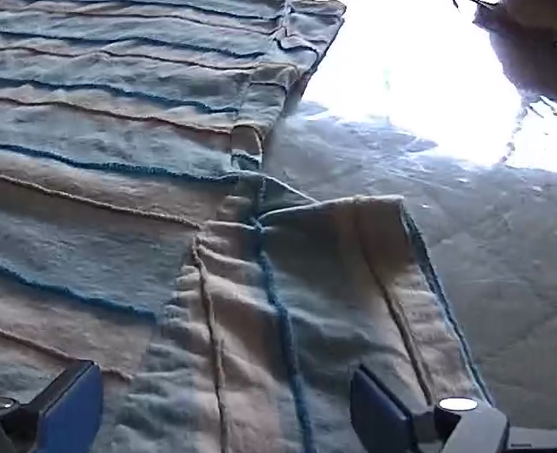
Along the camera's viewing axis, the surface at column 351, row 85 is 34.8 centimeters out.
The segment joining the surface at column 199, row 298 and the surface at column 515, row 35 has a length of 36.6 centimeters.
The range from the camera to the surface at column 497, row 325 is 21.6 centimeters.
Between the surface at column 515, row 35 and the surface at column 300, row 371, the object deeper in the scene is the surface at column 515, row 35.
